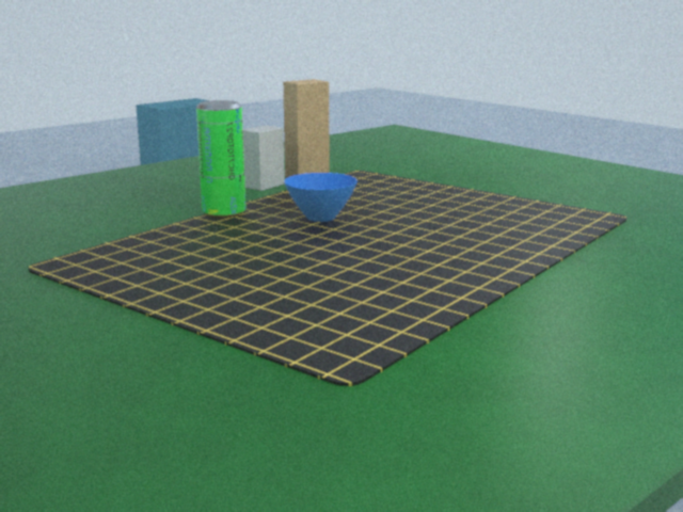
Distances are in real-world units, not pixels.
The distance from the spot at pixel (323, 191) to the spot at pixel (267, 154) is 0.21 m.
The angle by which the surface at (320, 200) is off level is 62°.
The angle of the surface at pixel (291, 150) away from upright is 0°.
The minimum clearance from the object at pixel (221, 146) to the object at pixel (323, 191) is 0.05 m.
